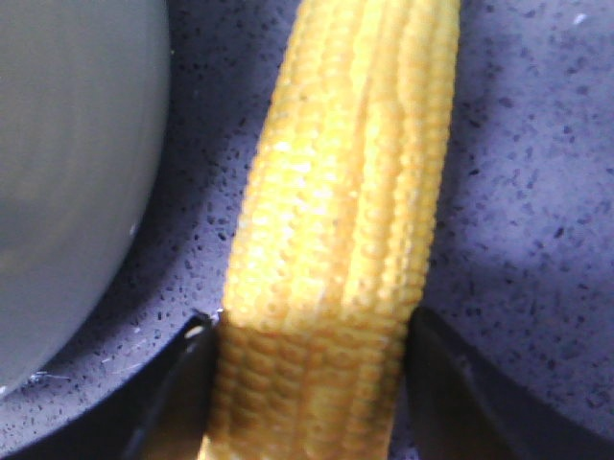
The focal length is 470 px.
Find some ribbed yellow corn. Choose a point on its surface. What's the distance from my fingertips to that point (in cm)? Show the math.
Where the fingertips would meet: pixel (313, 347), depth ≈ 11.7 cm
Ribbed yellow corn: pixel (327, 270), depth ≈ 9.8 cm
Forward = object depth - fingertip depth = 9.8 - 11.7 = -1.9 cm
Right of the fingertips ≈ 0.3 cm
Down from the fingertips ≈ -2.1 cm
Total distance = √(forward² + right² + down²) = √((-1.9)² + 0.3² + (-2.1)²) = 2.8 cm
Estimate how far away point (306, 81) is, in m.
0.104
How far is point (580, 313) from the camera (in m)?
0.127
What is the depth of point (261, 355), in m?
0.100
